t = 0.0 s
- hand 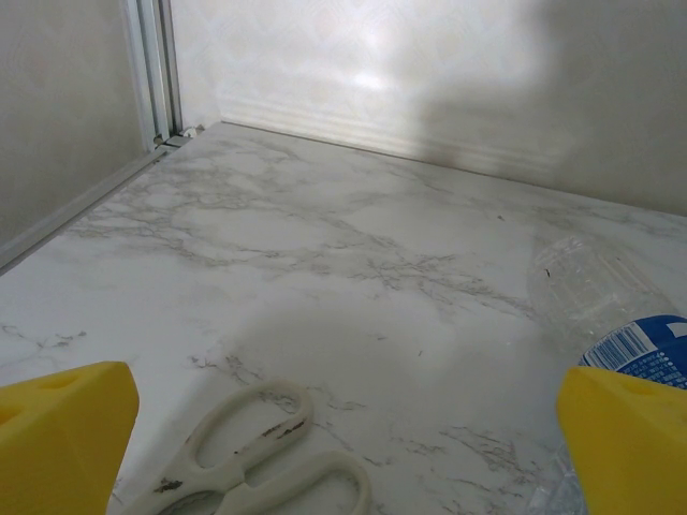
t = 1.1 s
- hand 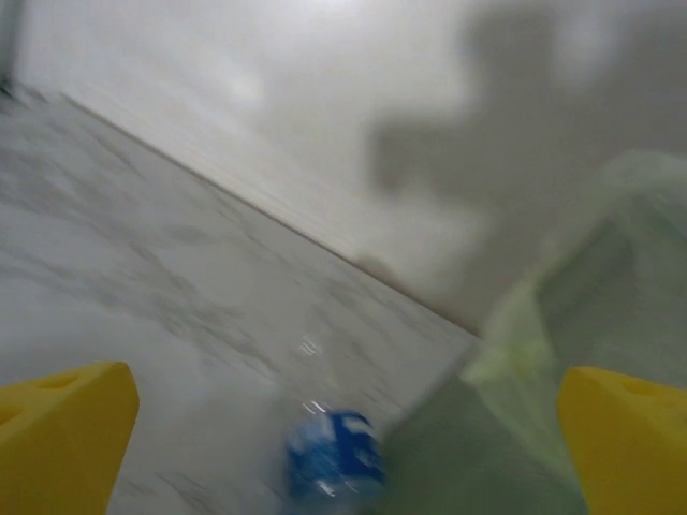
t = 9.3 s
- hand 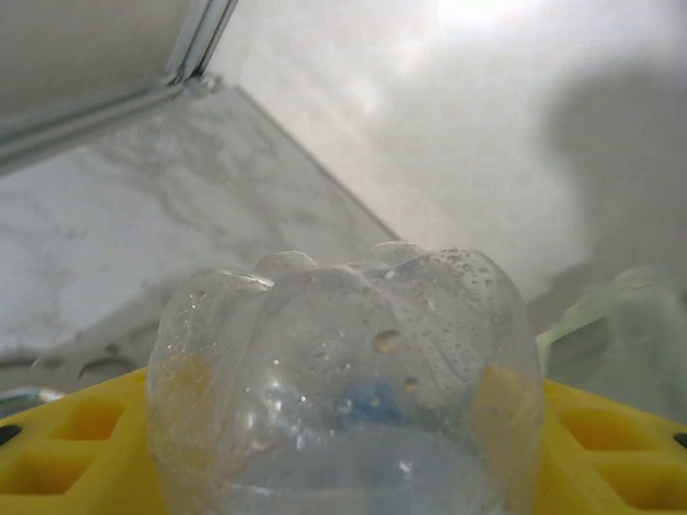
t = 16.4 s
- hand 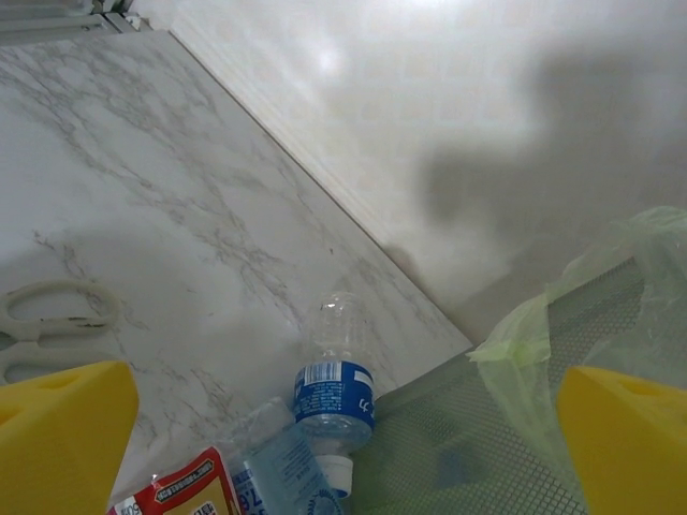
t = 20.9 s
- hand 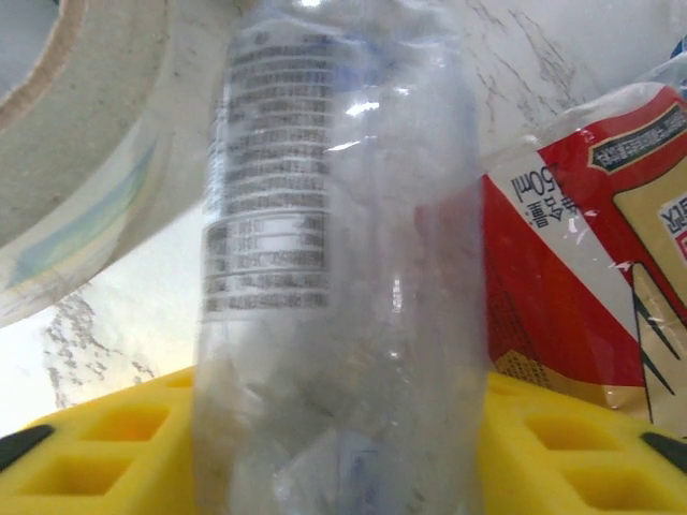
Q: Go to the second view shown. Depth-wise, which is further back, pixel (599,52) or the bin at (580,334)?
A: pixel (599,52)
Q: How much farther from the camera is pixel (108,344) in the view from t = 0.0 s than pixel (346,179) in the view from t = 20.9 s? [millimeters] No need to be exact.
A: 164 mm
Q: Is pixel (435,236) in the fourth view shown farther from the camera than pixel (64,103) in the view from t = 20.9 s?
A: yes
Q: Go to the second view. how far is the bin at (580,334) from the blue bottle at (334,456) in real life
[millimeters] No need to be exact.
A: about 163 mm
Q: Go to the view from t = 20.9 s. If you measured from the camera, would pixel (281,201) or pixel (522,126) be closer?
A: pixel (281,201)
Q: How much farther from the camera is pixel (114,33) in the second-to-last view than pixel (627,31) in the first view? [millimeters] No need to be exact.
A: 90 mm
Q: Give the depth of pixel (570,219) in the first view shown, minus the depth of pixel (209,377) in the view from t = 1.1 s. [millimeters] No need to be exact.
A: 89 mm
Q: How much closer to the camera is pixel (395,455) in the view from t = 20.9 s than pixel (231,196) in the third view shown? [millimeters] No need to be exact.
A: 429 mm
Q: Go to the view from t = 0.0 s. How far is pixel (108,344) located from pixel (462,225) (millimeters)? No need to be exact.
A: about 291 mm
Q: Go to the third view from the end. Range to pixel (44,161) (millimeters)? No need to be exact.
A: about 378 mm
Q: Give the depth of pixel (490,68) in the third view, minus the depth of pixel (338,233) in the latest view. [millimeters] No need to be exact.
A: 409 mm
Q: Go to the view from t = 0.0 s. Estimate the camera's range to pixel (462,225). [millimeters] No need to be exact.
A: about 380 mm
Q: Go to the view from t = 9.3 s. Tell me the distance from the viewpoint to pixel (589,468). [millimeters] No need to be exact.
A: about 56 mm
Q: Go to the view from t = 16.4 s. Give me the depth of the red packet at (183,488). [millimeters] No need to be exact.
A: about 202 mm
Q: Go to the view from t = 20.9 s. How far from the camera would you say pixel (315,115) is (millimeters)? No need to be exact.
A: about 69 mm
